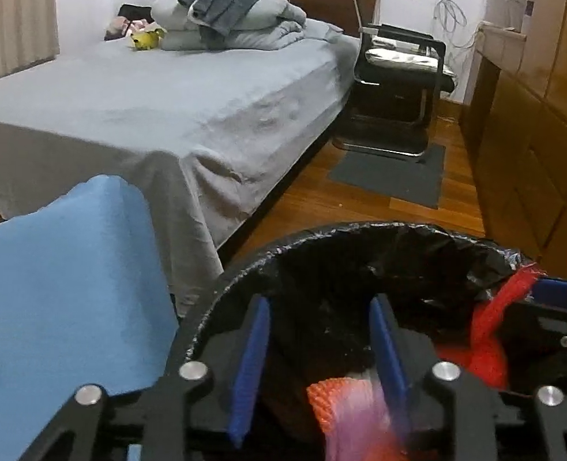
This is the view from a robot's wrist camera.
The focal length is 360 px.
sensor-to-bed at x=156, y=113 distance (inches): 29.7
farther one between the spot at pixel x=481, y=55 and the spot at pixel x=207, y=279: spot at pixel x=481, y=55
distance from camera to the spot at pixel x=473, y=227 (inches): 49.1
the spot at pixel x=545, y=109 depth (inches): 30.9
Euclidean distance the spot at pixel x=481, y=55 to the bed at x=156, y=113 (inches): 75.6
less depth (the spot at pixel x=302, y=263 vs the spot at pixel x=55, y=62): spot at pixel x=302, y=263
